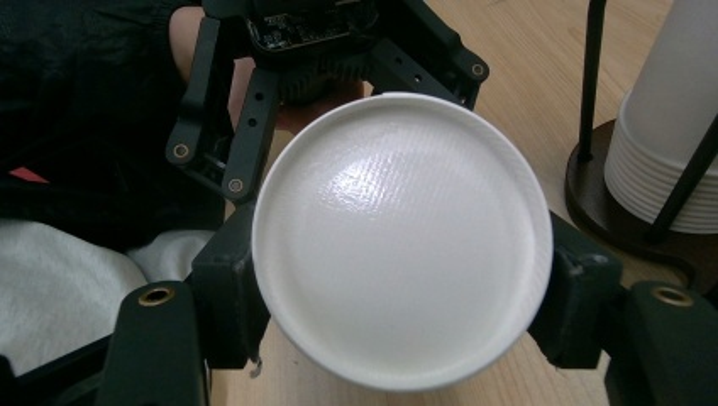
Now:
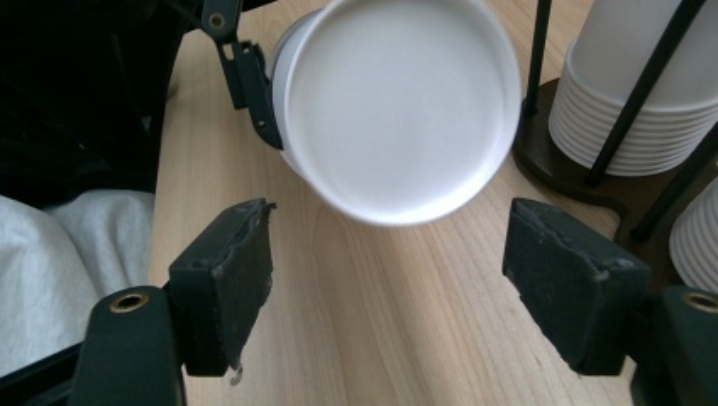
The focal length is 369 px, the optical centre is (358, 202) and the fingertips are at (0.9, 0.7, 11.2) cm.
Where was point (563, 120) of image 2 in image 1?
[619, 174]
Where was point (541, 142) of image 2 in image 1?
[596, 193]
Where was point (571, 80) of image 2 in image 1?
[625, 137]
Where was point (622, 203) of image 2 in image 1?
[690, 264]
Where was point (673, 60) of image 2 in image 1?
out of view
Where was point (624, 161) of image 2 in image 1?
[689, 220]
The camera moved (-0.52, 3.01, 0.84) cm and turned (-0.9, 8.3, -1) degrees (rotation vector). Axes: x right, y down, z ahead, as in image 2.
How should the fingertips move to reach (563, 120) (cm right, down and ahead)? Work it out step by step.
Match in image 1: (619, 174)
Lens distortion: small
Corrected for the turn = (619, 174) rotated by (0.9, -8.3, 1) degrees = (546, 174)
Parallax in y = 174 - 120 = 54 px
Pixels from centre = 174 - 202 = -28 px
Depth = (focal length · move down - pixels from centre · move ahead) / parallax = (369 · 3.01 - (-28) · 0.84) / 54 = (1110.69 - (-23.52)) / 54 = 1134.21 / 54 = 21.0 cm
Right of the camera = (x - centre x) · depth / focal length = (563 - 358) · 21.0 / 369 = 11.7 cm
Down from the camera = (y - centre y) · depth / focal length = (120 - 202) · 21.0 / 369 = -4.7 cm
From the fingertips = (right, down, depth) - fingertips = (11.7, -4.7, 21.0) - (0.9, 0.7, 11.2) = (10.8, -5.4, 9.8) cm
Between the fingers? no
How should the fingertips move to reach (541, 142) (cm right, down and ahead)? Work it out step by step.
Match in image 1: (596, 193)
Lens distortion: small
Corrected for the turn = (596, 193) rotated by (0.9, -8.3, 1) degrees = (527, 191)
Parallax in y = 191 - 142 = 49 px
Pixels from centre = 191 - 202 = -11 px
Depth = (focal length · move down - pixels from centre · move ahead) / parallax = (369 · 3.01 - (-11) · 0.84) / 49 = (1110.69 - (-9.24)) / 49 = 1119.93 / 49 = 22.9 cm
Right of the camera = (x - centre x) · depth / focal length = (541 - 358) · 22.9 / 369 = 11.4 cm
Down from the camera = (y - centre y) · depth / focal length = (142 - 202) · 22.9 / 369 = -3.7 cm
From the fingertips = (right, down, depth) - fingertips = (11.4, -3.7, 22.9) - (0.9, 0.7, 11.2) = (10.5, -4.4, 11.7) cm
Between the fingers? no
